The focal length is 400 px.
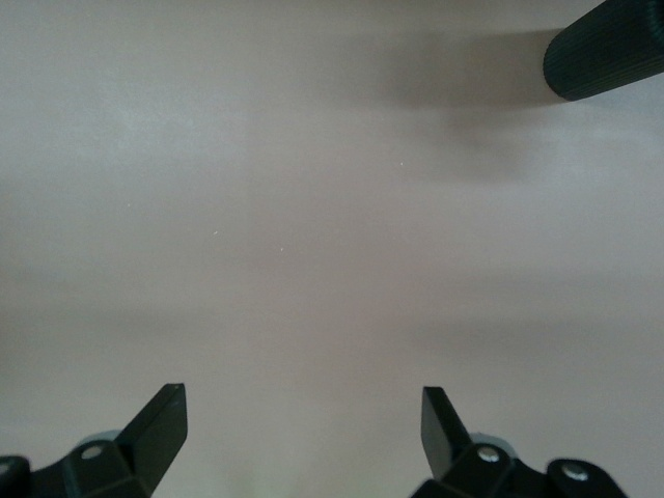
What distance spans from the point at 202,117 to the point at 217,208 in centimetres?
12.6

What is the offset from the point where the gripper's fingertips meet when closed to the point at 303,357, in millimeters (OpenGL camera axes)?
(-37, -103, -447)

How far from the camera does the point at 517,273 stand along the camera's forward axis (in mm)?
586

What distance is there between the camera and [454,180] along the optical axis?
0.567 metres

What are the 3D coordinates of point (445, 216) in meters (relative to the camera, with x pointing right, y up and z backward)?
(0.159, 0.049, -0.575)

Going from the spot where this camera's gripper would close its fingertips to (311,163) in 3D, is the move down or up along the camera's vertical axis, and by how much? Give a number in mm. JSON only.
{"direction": "up", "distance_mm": 182}

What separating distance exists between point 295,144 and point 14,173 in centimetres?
40.7

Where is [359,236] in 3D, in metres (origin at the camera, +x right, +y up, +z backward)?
(0.036, 0.021, -0.581)

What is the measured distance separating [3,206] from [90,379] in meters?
0.286

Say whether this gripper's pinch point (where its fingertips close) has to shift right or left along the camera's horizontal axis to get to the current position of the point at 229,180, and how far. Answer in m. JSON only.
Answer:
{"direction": "left", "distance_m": 0.138}

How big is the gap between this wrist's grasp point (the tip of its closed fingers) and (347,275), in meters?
0.428

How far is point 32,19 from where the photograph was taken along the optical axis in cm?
53.8

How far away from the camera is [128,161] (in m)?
0.567

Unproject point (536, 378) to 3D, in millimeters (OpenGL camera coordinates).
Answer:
(310, -196, -611)

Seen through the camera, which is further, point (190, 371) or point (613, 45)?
point (190, 371)

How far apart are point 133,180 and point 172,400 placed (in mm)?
516

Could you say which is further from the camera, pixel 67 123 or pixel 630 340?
pixel 630 340

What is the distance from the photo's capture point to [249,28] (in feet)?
1.762

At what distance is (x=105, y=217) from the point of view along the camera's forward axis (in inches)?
22.85

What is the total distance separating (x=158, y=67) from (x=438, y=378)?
0.604 m

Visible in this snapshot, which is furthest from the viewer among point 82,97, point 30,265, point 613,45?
point 30,265

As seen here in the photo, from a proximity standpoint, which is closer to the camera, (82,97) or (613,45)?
(613,45)

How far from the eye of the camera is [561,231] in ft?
1.890

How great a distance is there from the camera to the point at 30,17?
1.764 feet

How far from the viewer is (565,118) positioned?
1.810 ft

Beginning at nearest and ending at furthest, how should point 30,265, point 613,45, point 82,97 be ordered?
point 613,45
point 82,97
point 30,265

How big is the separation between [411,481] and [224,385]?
1.106 feet
